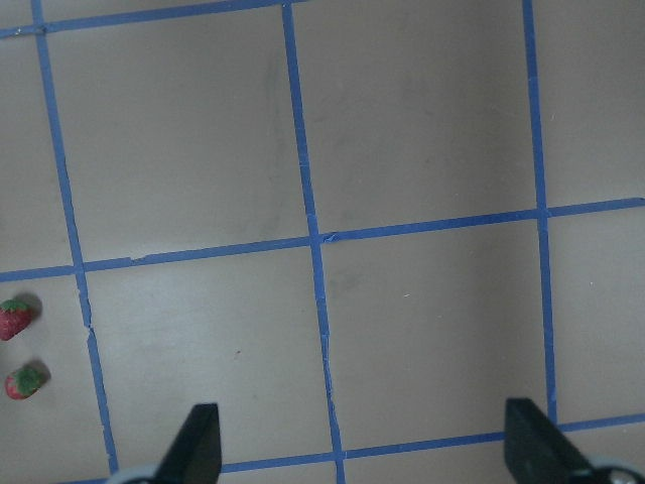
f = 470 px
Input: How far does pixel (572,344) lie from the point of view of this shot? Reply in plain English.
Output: The z-distance from the camera to pixel (572,344) is 19.5in.
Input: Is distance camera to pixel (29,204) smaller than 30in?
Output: yes
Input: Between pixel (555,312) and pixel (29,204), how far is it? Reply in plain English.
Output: Going straight from pixel (29,204) to pixel (555,312) covers 21.7in.
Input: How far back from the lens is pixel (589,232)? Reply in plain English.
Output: The distance between the lens and pixel (589,232) is 19.0in.
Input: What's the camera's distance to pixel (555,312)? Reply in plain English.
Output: Pixel (555,312) appears at a camera distance of 19.3in.
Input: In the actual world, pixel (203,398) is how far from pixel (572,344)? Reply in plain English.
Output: Pixel (572,344) lies at a distance from pixel (203,398) of about 15.6in.
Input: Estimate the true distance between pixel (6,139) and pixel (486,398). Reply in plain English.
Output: The segment joining pixel (6,139) and pixel (486,398) has a length of 22.1in.
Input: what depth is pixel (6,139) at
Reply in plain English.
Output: Pixel (6,139) lies at roughly 18.3in from the camera.
